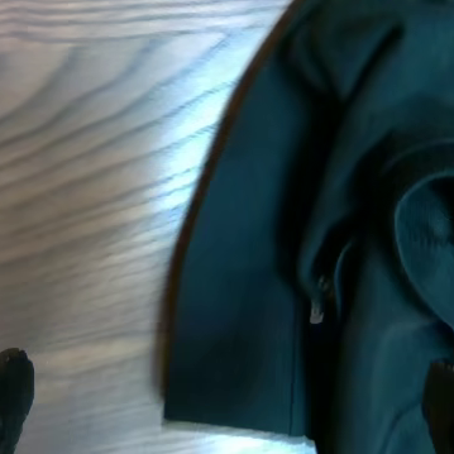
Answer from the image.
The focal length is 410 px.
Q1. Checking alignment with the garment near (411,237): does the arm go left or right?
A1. right

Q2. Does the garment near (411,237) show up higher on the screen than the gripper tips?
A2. yes

